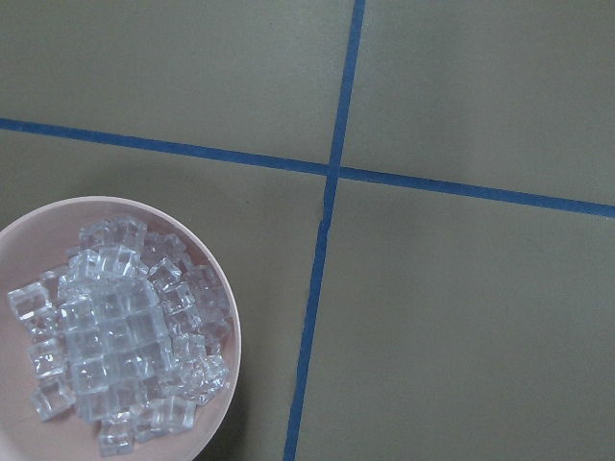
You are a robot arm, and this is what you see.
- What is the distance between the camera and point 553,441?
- 37.8 centimetres
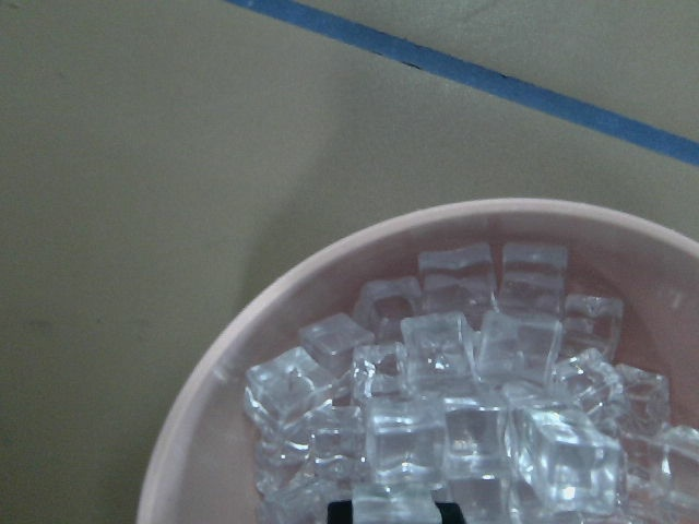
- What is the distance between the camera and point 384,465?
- 17.0 centimetres
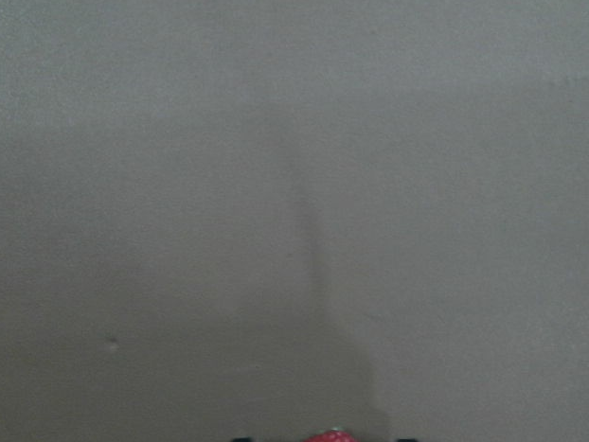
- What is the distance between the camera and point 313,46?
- 15.6 centimetres
